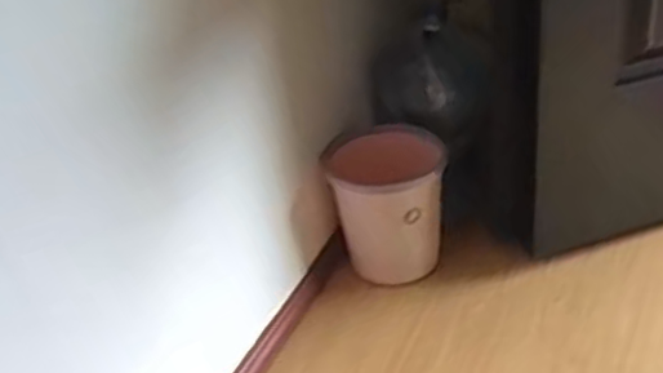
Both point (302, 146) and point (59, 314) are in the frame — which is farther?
point (302, 146)

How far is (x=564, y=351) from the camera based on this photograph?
4.948 feet

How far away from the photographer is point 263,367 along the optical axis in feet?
5.072

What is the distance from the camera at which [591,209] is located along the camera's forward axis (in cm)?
172.9

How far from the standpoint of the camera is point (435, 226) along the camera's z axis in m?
1.670

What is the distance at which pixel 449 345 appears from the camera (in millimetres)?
1557

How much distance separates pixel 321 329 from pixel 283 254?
0.165 metres

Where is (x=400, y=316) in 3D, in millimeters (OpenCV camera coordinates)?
(136, 257, 1623)

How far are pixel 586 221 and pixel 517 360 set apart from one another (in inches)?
15.59

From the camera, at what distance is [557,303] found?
1622 mm

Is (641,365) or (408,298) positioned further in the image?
(408,298)

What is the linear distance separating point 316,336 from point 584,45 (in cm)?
73.6

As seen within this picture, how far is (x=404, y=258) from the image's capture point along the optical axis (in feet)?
5.575

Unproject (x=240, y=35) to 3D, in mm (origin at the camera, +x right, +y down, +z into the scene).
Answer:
(-143, -239, 1332)

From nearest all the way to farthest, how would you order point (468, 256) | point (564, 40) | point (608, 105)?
point (564, 40)
point (608, 105)
point (468, 256)

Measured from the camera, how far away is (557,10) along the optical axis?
54.78 inches

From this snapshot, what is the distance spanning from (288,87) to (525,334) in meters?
0.647

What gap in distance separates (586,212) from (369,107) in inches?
20.28

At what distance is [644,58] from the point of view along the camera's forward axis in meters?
1.553

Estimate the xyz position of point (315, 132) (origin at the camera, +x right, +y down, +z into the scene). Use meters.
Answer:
(-0.031, -0.108, 1.669)

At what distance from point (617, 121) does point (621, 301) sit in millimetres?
358

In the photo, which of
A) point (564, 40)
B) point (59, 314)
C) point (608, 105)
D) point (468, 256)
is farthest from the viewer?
point (468, 256)

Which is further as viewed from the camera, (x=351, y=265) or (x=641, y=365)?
(x=351, y=265)
